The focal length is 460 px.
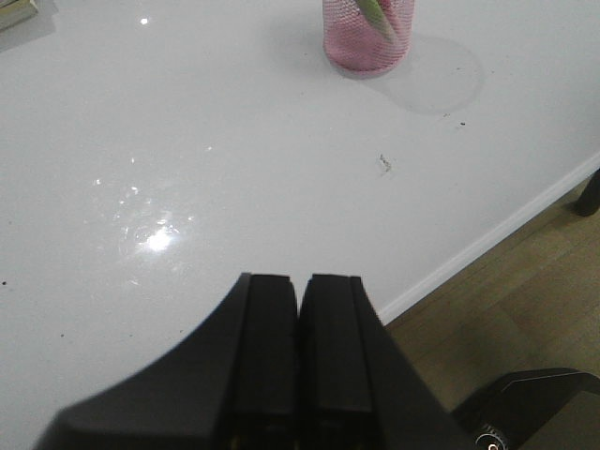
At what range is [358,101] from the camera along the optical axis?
0.411 metres

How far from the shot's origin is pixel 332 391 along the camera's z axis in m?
0.074

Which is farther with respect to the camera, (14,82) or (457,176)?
(14,82)

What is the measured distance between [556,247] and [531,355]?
0.273 m

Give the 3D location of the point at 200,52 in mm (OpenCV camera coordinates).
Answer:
(-100, -150, 459)

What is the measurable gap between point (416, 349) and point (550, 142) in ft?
2.476

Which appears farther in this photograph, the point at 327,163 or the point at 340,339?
the point at 327,163

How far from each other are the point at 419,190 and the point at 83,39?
378 mm

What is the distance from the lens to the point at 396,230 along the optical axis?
0.350 m

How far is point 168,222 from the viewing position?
1.220ft

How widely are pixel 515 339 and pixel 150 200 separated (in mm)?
919

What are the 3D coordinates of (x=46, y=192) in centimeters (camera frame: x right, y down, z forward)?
(-21.8, -1.0, 39.7)

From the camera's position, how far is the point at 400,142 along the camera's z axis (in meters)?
0.386

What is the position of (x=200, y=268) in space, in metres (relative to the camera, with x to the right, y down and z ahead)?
(-0.077, 0.049, 0.351)

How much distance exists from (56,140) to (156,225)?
0.459 feet

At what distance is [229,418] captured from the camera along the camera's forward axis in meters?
0.070

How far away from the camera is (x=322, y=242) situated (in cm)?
35.1

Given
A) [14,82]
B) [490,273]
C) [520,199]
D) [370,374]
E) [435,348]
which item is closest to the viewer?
[370,374]

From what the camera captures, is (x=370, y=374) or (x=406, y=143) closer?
(x=370, y=374)

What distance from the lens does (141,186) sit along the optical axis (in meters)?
0.391

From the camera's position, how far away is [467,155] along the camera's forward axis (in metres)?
0.374

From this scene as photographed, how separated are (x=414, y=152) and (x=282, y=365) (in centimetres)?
32.2

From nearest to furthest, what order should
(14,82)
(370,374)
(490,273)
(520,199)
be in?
(370,374), (520,199), (14,82), (490,273)
